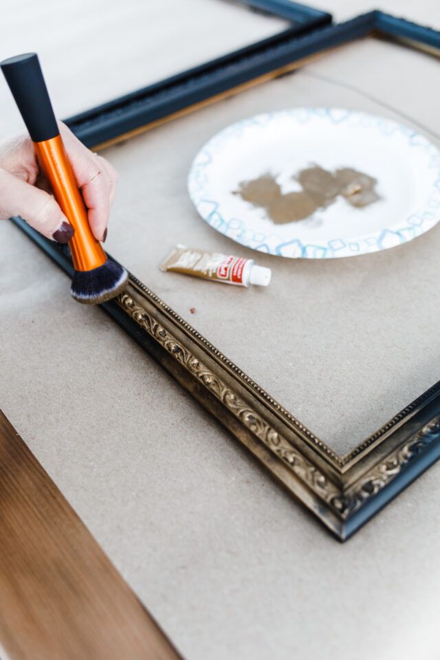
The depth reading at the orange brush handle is 0.59 meters.
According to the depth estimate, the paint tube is 0.65 meters from the camera.
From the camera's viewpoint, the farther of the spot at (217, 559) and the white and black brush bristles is the white and black brush bristles.
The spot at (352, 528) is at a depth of 0.51 meters.
